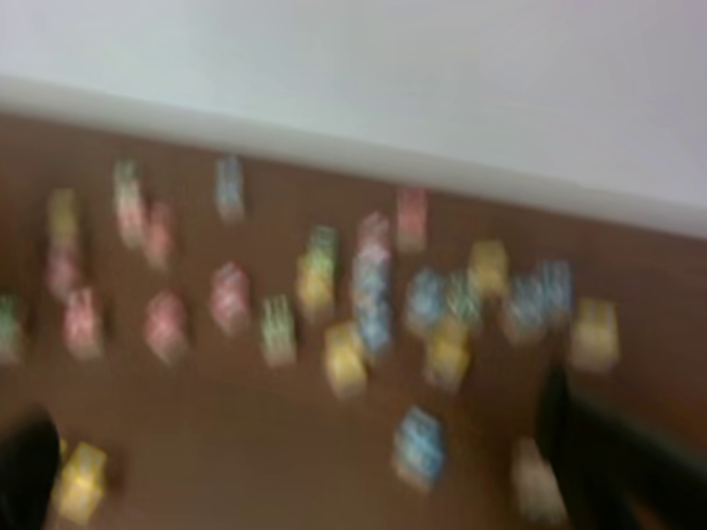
Which side of the block seen at (x=230, y=200) needs a block so the yellow-faced cube seen at (x=594, y=340) can't slide sideways into it, right or left, from the camera's view? right
In the picture, if the yellow-faced cube seen at (x=594, y=340) slid a little to the left, would the sideways gap between the yellow-faced cube seen at (x=594, y=340) and the block seen at (x=230, y=200) widen? no
